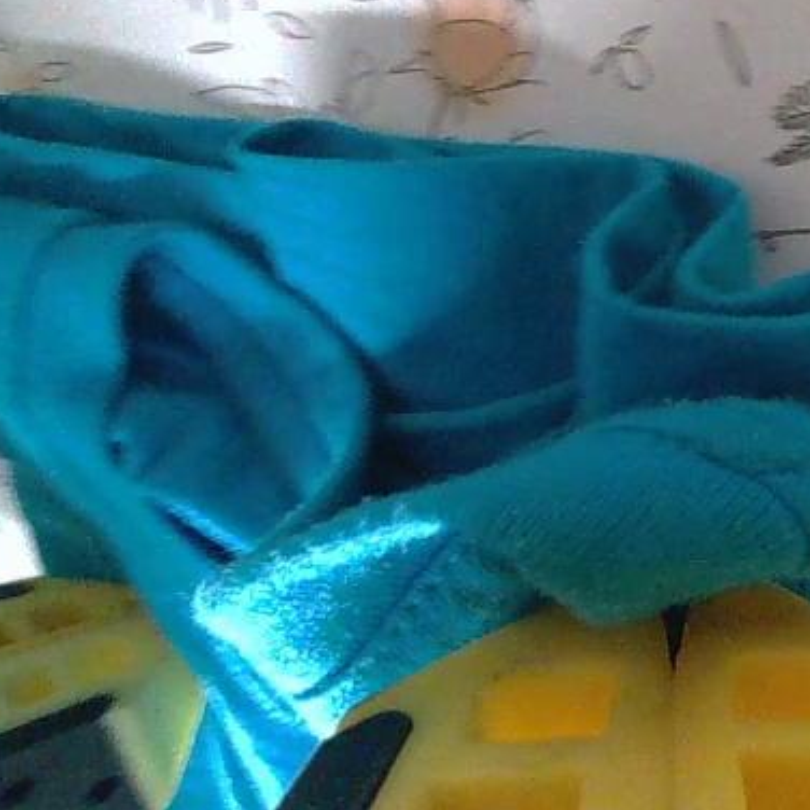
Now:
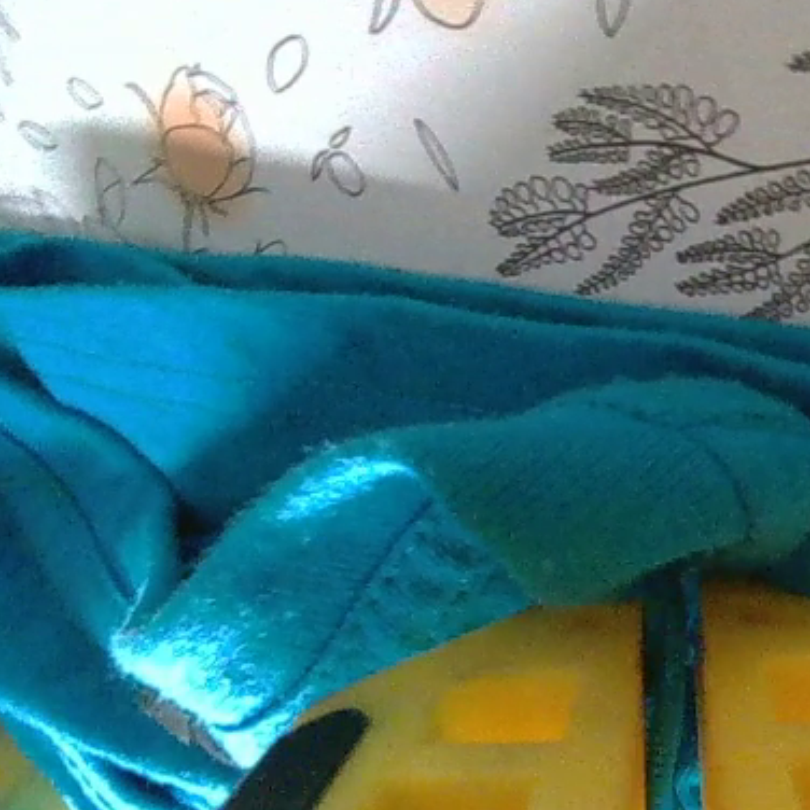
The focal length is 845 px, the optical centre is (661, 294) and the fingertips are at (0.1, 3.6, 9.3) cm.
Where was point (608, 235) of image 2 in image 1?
out of view
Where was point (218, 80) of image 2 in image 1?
out of view
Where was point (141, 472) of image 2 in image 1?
[344, 357]
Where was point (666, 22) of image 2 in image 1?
out of view
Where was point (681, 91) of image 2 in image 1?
out of view
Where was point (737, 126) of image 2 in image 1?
out of view
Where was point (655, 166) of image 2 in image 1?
out of view
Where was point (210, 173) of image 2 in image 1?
[480, 65]
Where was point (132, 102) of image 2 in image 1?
out of view
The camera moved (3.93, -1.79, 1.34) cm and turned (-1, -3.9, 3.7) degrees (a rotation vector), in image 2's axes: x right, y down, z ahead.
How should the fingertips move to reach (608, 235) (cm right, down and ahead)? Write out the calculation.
Same point in image 1: out of view, so can't triangulate
Estimated depth ≈ 8.8 cm
Right of the camera = (x - centre x) · depth / focal length = (608 - 661) · 8.8 / 845 = -0.6 cm
Down from the camera = (y - centre y) · depth / focal length = (235 - 294) · 8.8 / 845 = -0.6 cm
Offset = (right, down, depth) - fingertips = (-0.6, -0.6, 8.8) - (0.1, 3.6, 9.3) = (-0.7, -4.2, -0.5) cm
Between the fingers? no
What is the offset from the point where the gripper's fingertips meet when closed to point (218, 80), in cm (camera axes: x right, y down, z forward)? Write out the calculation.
Same point in image 1: out of view, so can't triangulate
Estimated depth ≈ 10.2 cm
Right of the camera = (x - centre x) · depth / focal length = (218 - 661) · 10.2 / 845 = -5.3 cm
Down from the camera = (y - centre y) · depth / focal length = (80 - 294) · 10.2 / 845 = -2.6 cm
Offset = (right, down, depth) - fingertips = (-5.3, -2.6, 10.2) - (0.1, 3.6, 9.3) = (-5.4, -6.2, 0.9) cm
Between the fingers? no
